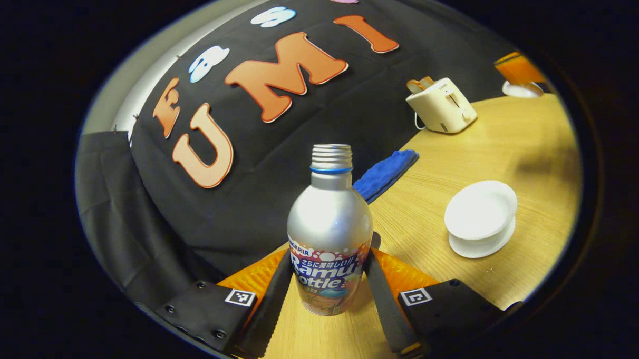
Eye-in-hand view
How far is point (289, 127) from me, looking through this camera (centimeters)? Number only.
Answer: 49.9
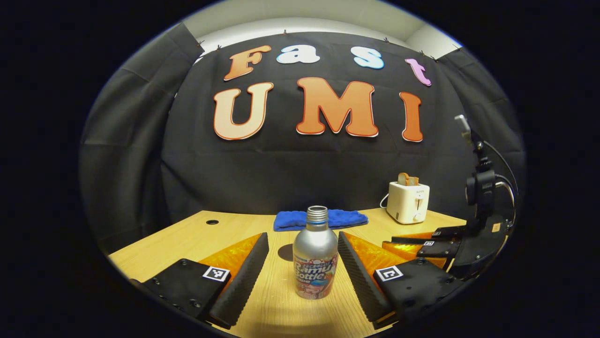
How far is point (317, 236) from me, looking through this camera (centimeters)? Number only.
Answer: 16.3
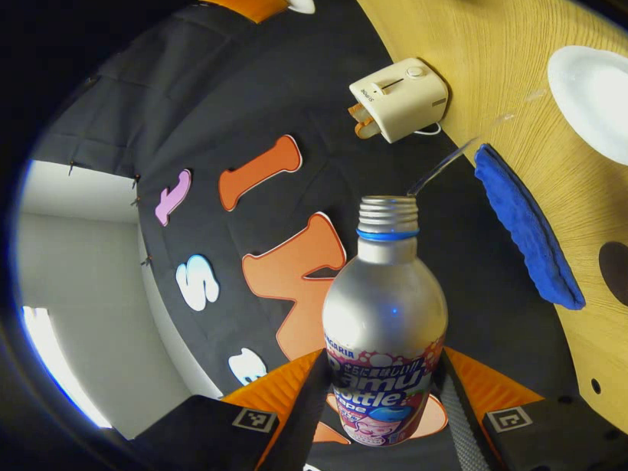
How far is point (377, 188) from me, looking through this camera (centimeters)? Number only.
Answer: 58.7
